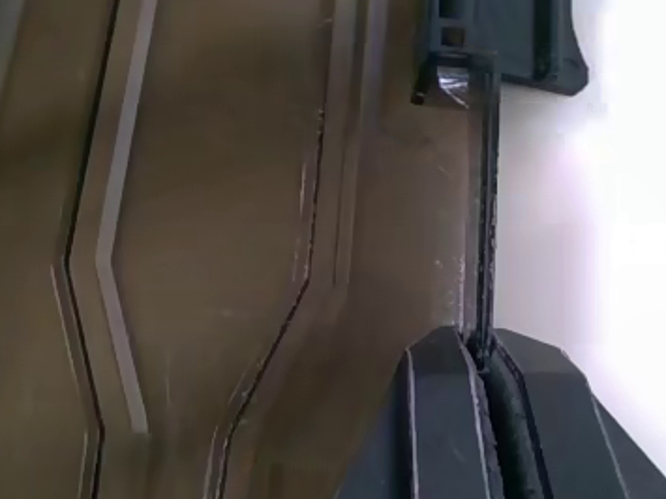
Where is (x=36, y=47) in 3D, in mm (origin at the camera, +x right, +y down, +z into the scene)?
(-46, -31, 120)

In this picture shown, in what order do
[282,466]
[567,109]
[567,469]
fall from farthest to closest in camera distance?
[567,109] → [282,466] → [567,469]

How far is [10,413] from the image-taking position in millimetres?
98

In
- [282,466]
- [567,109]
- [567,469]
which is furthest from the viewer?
[567,109]

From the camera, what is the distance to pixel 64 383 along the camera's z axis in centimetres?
10.0

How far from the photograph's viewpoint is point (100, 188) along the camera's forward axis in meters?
0.111

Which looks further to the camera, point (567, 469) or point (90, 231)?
point (90, 231)

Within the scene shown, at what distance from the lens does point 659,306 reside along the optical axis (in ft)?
0.405

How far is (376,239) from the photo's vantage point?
111mm

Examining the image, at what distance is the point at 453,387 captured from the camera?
75mm

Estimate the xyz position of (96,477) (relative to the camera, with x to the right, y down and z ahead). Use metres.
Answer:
(-0.031, 0.030, 0.095)

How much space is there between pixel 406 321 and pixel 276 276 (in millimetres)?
20

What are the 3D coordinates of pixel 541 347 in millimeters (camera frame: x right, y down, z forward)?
(24, 11, 84)

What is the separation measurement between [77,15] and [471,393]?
0.296 feet

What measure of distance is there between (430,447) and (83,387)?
5.4 cm

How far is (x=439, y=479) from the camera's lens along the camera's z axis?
6.3 centimetres

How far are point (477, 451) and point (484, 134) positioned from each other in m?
0.063

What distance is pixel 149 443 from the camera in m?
0.097

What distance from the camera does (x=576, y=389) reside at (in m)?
0.072

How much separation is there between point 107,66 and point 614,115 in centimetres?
8.9

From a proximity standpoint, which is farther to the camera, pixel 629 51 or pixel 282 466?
pixel 629 51
